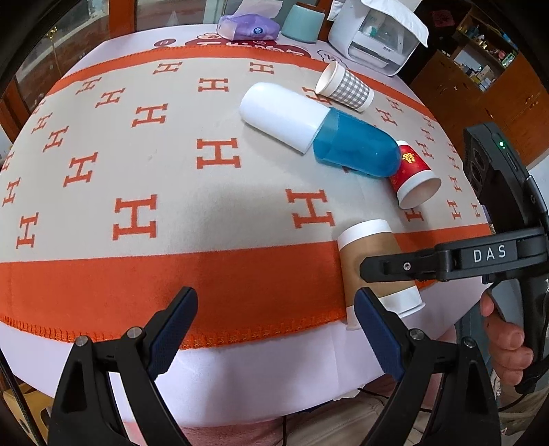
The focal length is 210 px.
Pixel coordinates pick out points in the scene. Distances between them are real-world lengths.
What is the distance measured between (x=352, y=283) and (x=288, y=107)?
18.2cm

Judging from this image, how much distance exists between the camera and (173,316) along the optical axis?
83 millimetres

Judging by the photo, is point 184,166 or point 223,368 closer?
point 223,368

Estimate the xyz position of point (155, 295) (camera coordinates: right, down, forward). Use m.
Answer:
(-0.095, 0.051, 0.147)

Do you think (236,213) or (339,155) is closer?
(236,213)

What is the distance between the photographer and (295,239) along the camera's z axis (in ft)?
0.643

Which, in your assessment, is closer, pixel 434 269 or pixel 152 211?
pixel 434 269

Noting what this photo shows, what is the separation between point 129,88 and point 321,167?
32.2 centimetres

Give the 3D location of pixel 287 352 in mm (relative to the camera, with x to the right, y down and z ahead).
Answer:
(12, 101, 158)

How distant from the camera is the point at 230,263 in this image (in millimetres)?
173

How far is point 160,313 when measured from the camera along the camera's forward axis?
83 millimetres

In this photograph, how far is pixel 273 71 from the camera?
1.000 ft

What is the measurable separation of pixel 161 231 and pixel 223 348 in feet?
0.367

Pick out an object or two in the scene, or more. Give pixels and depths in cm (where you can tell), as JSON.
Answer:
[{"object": "white appliance", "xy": [377, 37]}, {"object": "pale green cup", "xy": [301, 22]}, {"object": "H-patterned blanket", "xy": [137, 137], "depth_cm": 19.1}, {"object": "purple tissue pack", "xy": [248, 25]}, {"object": "checked paper cup", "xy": [344, 87], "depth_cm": 26.4}]

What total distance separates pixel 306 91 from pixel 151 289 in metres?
0.359

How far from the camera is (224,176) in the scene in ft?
0.659

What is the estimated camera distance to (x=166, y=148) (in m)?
0.196

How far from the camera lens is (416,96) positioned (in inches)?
20.81
